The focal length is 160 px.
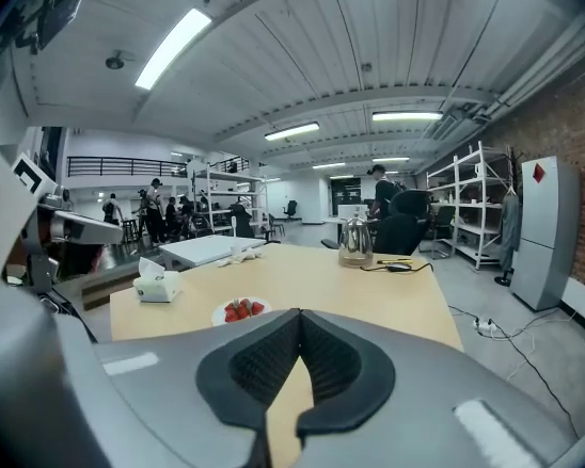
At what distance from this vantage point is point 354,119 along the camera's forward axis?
2806mm

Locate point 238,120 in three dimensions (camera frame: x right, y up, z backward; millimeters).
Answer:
(-1114, 2262, -2784)

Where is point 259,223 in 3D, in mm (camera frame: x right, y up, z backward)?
(-927, 302, -4543)

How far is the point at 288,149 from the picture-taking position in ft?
14.518

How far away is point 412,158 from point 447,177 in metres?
1.274

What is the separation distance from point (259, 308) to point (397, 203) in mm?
812

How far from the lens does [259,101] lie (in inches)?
87.71

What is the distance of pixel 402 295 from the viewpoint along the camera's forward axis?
400 millimetres

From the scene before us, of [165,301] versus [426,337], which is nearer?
[426,337]

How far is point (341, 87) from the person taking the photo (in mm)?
1860

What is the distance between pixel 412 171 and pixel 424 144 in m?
0.922

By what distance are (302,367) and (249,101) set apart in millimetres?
3209

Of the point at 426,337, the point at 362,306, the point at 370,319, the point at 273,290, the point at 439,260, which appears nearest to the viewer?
the point at 426,337

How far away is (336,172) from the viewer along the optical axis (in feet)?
15.490

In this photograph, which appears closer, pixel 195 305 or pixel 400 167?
pixel 195 305

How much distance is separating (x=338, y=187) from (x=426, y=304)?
16.133ft

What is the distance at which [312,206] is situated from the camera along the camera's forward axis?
197.93 inches

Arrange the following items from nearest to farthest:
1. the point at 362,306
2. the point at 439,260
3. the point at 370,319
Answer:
the point at 370,319 → the point at 362,306 → the point at 439,260

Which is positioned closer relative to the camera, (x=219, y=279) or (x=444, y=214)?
(x=219, y=279)

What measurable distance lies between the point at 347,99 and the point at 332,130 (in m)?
1.461

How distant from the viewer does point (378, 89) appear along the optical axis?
5.644ft

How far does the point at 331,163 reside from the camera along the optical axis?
4.631 metres

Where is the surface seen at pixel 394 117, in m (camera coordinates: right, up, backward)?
(1.633, 1.906, -1.982)
